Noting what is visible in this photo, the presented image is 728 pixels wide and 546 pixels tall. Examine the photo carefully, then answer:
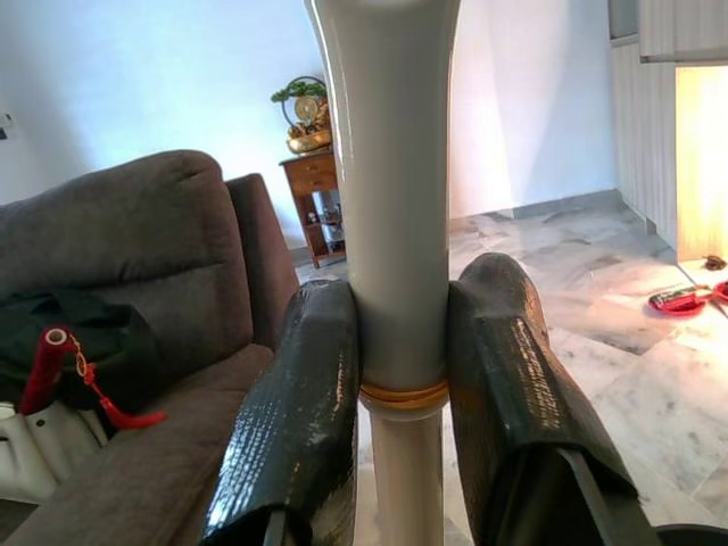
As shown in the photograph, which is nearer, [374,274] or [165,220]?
[374,274]

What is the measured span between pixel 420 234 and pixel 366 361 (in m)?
0.027

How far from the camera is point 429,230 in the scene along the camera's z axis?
0.287 feet

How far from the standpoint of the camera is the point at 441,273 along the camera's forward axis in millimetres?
89

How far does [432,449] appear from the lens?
0.112 m

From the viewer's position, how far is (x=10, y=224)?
0.930 meters

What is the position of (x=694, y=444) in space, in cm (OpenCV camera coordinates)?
(81.1, 43.3, 115.4)

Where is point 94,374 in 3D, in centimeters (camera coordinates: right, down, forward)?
(-45.7, 17.1, 75.9)

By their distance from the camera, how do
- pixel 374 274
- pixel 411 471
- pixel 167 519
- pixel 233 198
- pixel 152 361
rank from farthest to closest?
pixel 233 198 > pixel 152 361 > pixel 167 519 > pixel 411 471 > pixel 374 274

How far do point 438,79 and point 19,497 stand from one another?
3.539 ft

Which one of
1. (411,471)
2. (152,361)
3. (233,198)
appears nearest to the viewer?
(411,471)

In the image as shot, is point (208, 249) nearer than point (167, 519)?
No

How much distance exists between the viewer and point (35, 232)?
918 mm

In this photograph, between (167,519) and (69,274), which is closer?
(167,519)

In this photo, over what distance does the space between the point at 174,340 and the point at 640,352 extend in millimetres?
1426

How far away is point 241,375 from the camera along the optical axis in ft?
3.021

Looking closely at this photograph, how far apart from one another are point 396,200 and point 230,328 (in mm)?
918

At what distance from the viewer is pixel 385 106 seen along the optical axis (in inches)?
2.83

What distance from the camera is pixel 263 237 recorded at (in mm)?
1062

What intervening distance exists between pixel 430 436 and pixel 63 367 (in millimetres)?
812

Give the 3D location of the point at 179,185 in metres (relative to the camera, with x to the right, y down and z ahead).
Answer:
(-0.369, -0.165, 0.887)

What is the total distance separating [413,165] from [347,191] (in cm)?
1.3

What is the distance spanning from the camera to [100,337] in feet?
2.669
